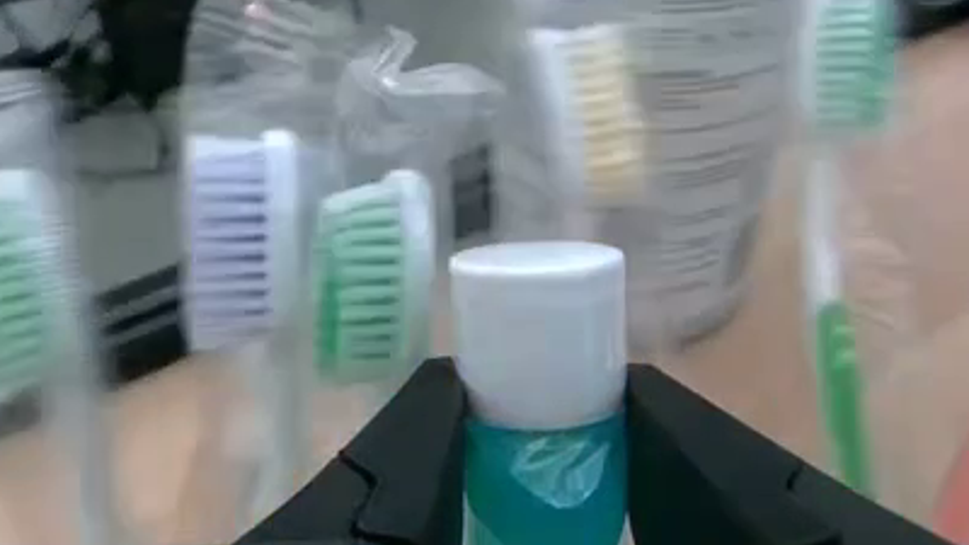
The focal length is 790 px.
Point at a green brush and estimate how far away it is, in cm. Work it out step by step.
Position in the image: (374, 262)
Endpoints: (375, 182), (375, 381)
Apparent span = 381 - 182 = 199 px
True span ≈ 2.7 cm
Depth = focal length × true span / apparent span = 790 × 2.7 / 199 = 10.7 cm
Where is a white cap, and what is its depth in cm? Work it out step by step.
Position in the image: (541, 287)
Endpoints: (456, 338), (623, 334)
Apparent span = √((623 - 456)² + (338 - 334)²) = 167 px
True span ≈ 2.1 cm
Depth = focal length × true span / apparent span = 790 × 2.1 / 167 = 9.9 cm
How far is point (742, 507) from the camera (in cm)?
6.6
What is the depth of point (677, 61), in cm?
22.6
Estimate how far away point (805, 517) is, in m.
0.064
